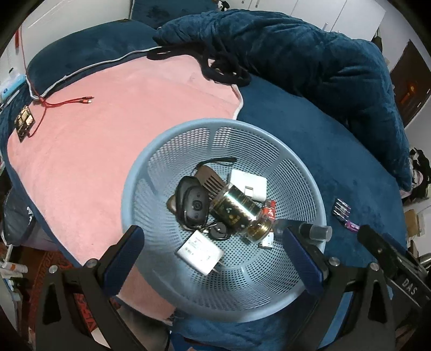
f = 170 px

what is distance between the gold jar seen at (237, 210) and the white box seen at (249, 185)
About 69 millimetres
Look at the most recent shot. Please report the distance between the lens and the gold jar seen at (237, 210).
About 203 millimetres
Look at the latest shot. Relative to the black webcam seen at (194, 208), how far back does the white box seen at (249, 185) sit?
About 50 millimetres
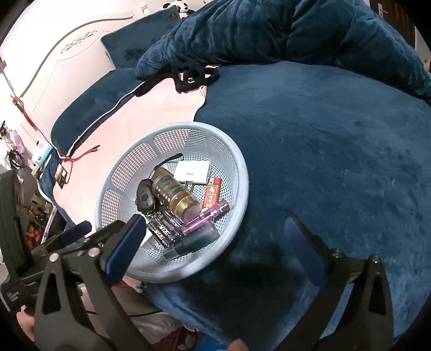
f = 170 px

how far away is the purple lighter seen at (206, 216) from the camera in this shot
About 233 millimetres
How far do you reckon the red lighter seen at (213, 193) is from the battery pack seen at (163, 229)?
About 97 millimetres
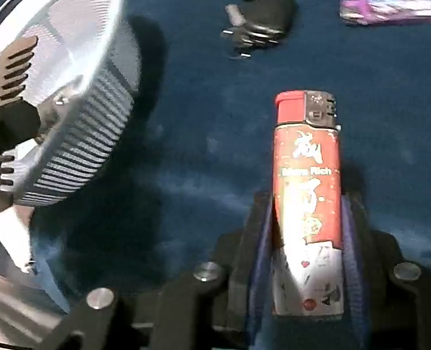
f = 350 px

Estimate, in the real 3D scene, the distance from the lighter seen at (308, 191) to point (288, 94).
About 39 millimetres
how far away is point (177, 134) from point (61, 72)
About 240 millimetres
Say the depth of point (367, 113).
About 194 millimetres
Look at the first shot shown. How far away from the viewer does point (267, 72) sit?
About 533 millimetres
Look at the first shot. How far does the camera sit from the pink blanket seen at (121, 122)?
About 277 millimetres
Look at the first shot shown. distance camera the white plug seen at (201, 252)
About 184 millimetres
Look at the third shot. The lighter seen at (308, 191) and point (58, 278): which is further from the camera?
Point (58, 278)
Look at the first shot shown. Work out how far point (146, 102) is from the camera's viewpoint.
About 322 millimetres
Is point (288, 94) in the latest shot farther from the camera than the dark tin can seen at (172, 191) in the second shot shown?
No
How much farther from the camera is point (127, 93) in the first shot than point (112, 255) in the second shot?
259 millimetres
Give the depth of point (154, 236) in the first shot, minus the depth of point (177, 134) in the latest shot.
-87 millimetres
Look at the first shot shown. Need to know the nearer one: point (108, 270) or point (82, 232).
Point (108, 270)
